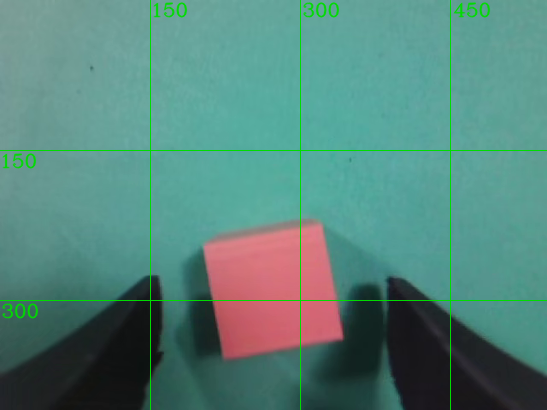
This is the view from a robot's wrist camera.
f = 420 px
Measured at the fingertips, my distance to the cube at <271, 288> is one centimetre.
